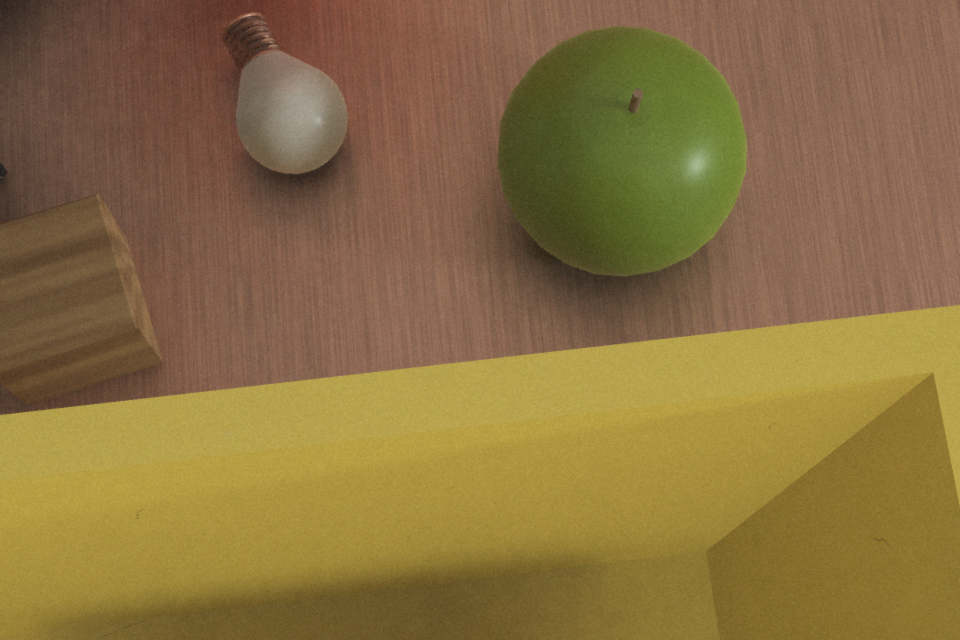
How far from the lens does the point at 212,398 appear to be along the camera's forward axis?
0.232 m

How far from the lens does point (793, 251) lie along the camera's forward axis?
47.0cm

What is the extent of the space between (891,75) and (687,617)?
17.2cm

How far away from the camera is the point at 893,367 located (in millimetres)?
235

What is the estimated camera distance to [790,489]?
1.096 feet

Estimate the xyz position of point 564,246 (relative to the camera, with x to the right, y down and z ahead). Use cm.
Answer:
(2.2, -1.9, 43.0)

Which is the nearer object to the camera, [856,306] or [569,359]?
[569,359]

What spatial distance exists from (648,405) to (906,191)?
267 millimetres

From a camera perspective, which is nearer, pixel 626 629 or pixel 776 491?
pixel 776 491

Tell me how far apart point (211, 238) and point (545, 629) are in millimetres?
145

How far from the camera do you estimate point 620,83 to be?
1.365 ft

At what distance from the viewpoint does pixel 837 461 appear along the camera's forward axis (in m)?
0.294

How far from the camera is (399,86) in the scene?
1.578 ft

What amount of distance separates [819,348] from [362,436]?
6.7cm

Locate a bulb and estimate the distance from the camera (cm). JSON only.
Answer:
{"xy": [282, 101], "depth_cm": 44.6}

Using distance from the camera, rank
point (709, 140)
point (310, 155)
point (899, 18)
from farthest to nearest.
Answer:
1. point (899, 18)
2. point (310, 155)
3. point (709, 140)

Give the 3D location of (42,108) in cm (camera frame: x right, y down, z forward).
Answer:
(-12.8, -6.2, 47.7)

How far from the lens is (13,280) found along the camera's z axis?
423mm
